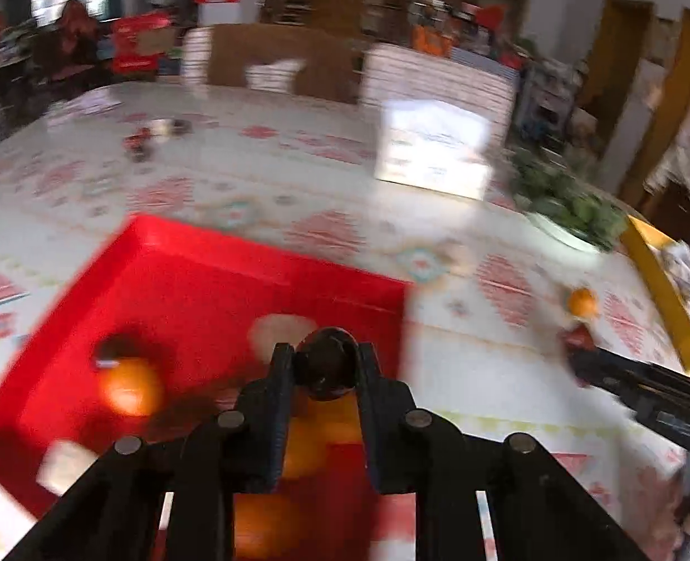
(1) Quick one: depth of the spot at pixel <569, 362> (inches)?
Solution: 7.6
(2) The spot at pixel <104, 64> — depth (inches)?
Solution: 79.6
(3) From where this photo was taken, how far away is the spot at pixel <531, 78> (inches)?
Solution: 109.9
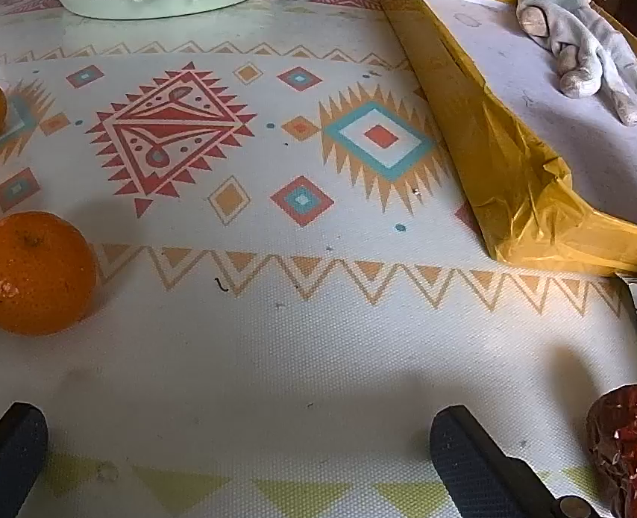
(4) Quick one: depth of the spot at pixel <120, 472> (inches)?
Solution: 3.7
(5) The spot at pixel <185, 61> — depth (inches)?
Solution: 8.5
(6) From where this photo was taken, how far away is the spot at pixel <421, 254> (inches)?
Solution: 6.0
